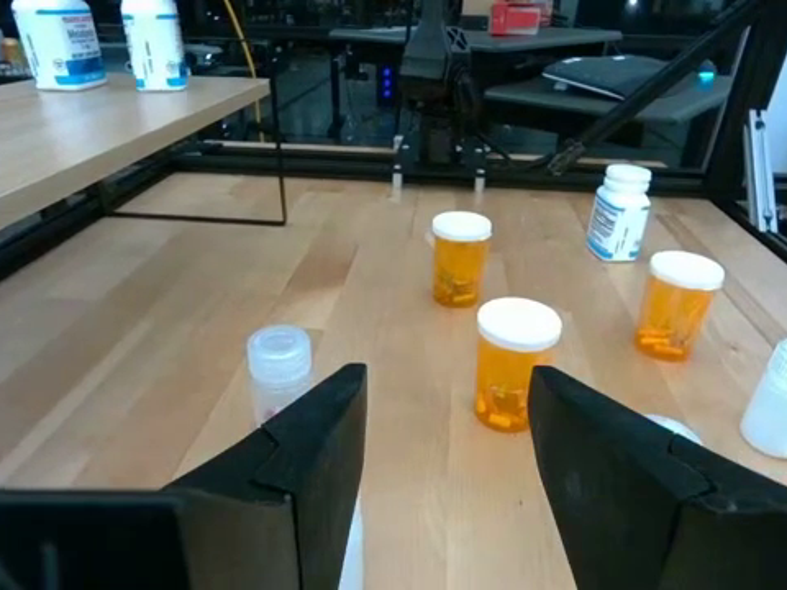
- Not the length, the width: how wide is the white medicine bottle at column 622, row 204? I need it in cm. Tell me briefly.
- Approximately 4.7 centimetres.
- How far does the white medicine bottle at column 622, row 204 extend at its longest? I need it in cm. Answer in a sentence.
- It's about 9.1 centimetres long.
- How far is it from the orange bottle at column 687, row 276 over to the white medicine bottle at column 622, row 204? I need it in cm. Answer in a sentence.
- They're about 16.3 centimetres apart.
